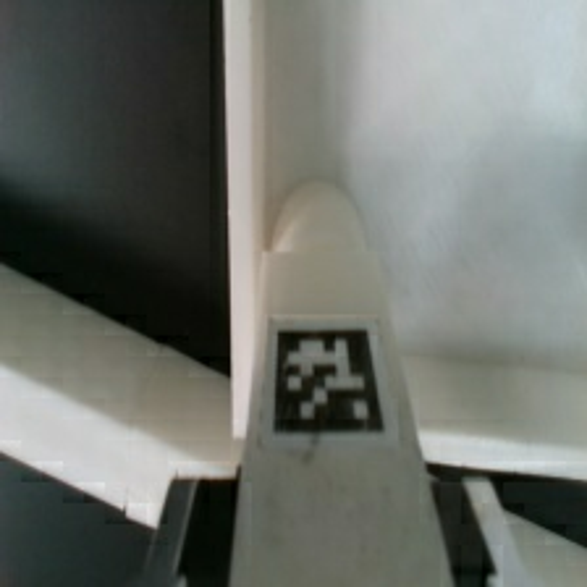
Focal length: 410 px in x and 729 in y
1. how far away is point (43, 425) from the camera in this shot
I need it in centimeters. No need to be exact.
That's 14 centimeters.
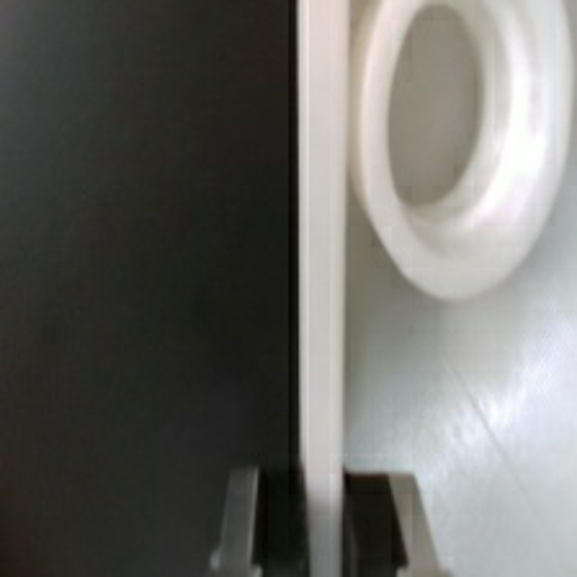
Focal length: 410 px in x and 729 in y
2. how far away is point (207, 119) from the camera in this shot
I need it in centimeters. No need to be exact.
That's 9 centimeters.
